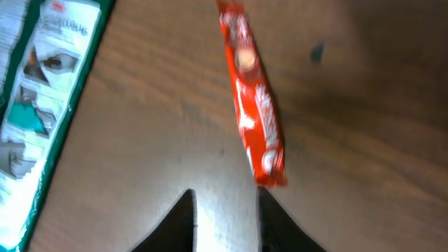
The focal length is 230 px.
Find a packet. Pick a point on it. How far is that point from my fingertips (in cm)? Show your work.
Where the fingertips would meet: pixel (221, 208), depth ≈ 9.5 cm
Packet: pixel (257, 119), depth ≈ 17.3 cm
Forward = object depth − fingertip depth = 17.3 − 9.5 = 7.8 cm
Right of the fingertips ≈ 2.7 cm
Down from the fingertips ≈ -3.9 cm
Straight-line distance = √(forward² + right² + down²) = √(7.8² + 2.7² + (-3.9)²) = 9.1 cm
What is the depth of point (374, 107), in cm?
16.8
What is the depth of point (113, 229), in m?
0.20
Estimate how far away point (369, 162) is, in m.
0.17
